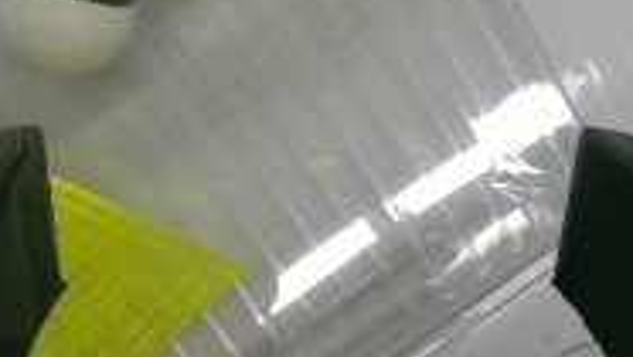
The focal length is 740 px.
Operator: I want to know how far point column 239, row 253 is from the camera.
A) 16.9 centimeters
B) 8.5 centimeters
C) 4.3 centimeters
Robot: A)
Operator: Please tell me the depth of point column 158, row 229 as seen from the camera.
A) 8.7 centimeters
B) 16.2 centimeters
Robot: B)
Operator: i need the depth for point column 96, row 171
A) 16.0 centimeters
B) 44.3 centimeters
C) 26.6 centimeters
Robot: A)
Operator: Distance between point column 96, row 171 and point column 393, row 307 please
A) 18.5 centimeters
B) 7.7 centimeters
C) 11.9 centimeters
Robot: B)
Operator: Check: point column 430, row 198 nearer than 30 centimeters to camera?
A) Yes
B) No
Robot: A)
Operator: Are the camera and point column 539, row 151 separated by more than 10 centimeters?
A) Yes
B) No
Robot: A)
